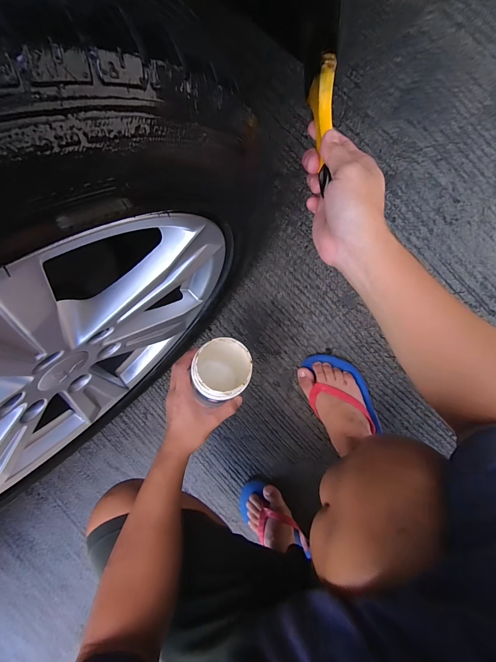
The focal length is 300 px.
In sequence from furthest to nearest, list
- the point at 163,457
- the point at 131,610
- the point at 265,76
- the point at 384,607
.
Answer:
1. the point at 265,76
2. the point at 163,457
3. the point at 131,610
4. the point at 384,607

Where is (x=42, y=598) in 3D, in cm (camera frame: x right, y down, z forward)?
(-69.7, 90.6, 102.4)

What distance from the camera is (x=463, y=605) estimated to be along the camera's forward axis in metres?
0.152

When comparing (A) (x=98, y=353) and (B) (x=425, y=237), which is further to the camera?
(B) (x=425, y=237)

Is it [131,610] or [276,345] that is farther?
[276,345]

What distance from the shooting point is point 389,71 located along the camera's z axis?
55.9 cm

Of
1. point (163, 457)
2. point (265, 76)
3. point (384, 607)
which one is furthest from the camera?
point (265, 76)

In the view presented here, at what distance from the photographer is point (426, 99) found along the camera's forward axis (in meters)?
0.553

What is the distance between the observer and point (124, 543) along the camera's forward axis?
0.396 metres

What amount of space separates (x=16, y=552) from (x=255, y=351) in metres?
1.132

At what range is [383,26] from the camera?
54.4cm

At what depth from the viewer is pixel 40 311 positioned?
0.222 meters

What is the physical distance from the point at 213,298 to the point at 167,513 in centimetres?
36.0

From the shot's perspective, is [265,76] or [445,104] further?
[265,76]

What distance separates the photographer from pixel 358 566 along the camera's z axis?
21.8 centimetres

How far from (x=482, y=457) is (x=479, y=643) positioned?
12.1 centimetres

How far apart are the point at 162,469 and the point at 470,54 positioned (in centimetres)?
86.0

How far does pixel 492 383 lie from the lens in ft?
0.902

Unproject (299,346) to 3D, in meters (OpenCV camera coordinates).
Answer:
(0.116, 0.035, 0.682)

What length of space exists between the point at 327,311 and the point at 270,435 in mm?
325

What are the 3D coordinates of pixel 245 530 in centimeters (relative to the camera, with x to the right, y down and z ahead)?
(-0.6, 50.7, 76.7)

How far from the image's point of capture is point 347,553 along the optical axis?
9.09 inches

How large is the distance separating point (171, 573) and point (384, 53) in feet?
2.977
